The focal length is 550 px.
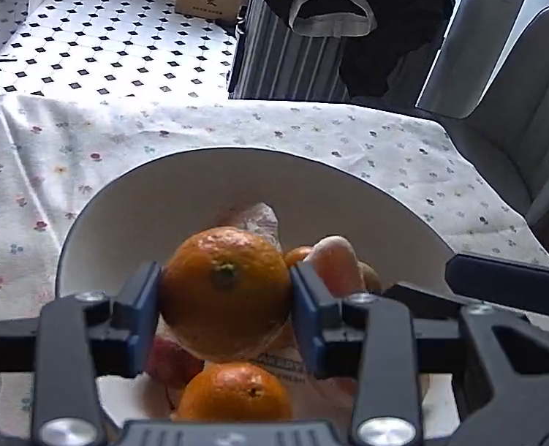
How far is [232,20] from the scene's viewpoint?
7.382ft

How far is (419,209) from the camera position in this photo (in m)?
0.373

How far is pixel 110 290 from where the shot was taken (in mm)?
232

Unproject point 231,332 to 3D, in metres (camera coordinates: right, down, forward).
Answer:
(-0.010, 0.027, 0.132)

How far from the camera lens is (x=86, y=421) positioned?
6.4 cm

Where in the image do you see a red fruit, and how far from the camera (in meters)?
(173, 363), 0.209 meters

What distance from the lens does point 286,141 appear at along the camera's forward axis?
1.305 ft

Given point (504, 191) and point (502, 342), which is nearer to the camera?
point (502, 342)

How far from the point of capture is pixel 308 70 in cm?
117.6

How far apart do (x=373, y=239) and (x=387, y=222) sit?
0.013m

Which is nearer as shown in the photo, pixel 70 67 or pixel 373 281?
pixel 373 281

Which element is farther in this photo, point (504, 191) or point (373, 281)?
point (504, 191)

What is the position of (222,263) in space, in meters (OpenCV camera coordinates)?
(-0.013, 0.010, 0.134)

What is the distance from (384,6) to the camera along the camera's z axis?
102.3cm

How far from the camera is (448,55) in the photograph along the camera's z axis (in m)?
1.200

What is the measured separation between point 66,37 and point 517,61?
1593mm

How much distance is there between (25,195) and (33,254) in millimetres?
45

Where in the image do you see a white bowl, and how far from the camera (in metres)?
(206, 180), 0.292 metres

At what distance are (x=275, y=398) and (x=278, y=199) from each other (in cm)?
13.6
